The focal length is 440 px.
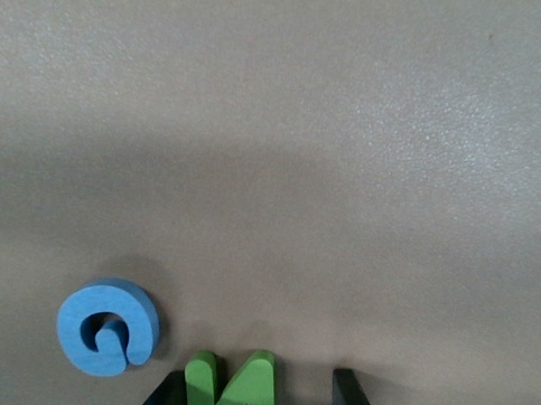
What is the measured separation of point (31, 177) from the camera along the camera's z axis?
147 mm

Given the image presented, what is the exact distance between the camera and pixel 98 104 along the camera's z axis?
0.144 m

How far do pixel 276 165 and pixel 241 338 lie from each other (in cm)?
6.1

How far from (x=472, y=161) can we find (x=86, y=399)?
0.158m

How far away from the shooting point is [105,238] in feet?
0.485

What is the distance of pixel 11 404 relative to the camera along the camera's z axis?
15.6 centimetres

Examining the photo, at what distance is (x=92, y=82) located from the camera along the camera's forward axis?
0.470 feet

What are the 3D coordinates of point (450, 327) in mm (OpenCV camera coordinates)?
(62, 43, 144)

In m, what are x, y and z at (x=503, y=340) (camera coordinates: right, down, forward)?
(0.081, 0.048, 0.144)

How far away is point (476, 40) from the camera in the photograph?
0.135 m

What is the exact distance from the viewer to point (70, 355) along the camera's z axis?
142 millimetres

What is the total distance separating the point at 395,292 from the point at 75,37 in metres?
0.133

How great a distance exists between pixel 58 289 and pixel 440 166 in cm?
13.6

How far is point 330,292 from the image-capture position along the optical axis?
0.145 meters

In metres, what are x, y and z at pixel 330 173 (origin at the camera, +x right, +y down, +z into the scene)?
(0.020, -0.009, 0.141)

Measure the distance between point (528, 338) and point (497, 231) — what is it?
40mm

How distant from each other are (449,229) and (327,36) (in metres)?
0.074

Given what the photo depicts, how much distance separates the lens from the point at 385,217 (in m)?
0.142
